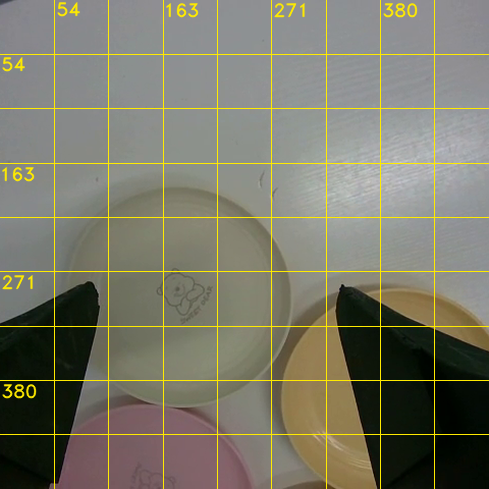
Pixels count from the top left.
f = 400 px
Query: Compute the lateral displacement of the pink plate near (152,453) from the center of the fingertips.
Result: Left: 75 mm
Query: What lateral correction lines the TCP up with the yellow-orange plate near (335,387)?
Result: Right: 99 mm
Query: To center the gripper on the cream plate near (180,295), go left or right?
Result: Left
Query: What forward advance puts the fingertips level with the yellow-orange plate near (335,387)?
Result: 54 mm
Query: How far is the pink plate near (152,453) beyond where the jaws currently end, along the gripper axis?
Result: 11 mm
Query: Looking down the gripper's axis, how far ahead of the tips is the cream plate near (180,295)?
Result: 119 mm
